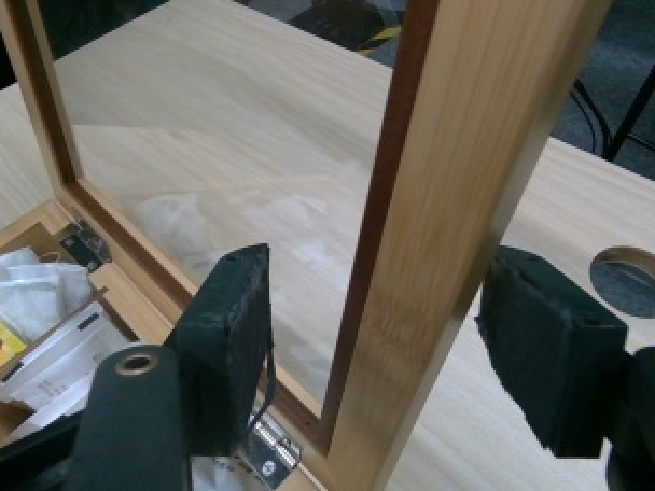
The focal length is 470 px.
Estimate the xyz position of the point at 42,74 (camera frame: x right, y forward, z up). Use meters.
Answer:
(-0.124, 0.205, 0.075)

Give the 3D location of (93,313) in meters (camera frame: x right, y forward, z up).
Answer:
(-0.106, 0.214, -0.031)

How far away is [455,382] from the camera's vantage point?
251 mm

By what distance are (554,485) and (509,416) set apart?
35 mm

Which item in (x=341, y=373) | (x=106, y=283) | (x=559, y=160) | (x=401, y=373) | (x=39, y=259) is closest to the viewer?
(x=401, y=373)

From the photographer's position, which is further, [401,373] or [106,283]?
[106,283]

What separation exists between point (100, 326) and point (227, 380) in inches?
6.81

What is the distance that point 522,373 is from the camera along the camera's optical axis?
8.0 cm

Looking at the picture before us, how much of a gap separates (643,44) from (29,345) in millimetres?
1738

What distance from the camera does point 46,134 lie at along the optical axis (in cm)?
22.4

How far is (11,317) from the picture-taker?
8.87 inches

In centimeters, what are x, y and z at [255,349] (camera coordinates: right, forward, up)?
(-1.3, 8.3, -1.8)

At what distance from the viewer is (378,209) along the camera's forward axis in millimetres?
77

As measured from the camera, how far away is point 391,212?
2.86 inches

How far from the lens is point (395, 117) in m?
0.065

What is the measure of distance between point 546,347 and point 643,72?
1.605 m

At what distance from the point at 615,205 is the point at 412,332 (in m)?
0.284

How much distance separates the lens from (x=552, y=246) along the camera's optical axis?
11.61 inches

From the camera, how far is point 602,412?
0.071m

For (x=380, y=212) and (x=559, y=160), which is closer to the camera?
(x=380, y=212)

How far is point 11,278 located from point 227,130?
7.12 inches

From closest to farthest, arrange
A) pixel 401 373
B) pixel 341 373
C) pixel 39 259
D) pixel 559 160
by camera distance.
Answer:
pixel 401 373 < pixel 341 373 < pixel 39 259 < pixel 559 160
